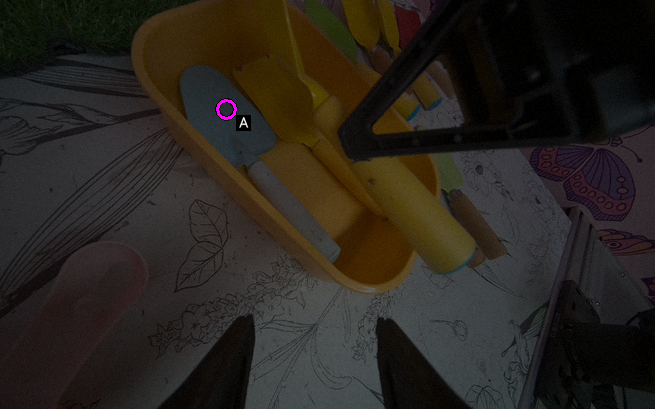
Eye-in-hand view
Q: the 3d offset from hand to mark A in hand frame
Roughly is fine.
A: left 8 centimetres; up 6 centimetres; forward 14 centimetres
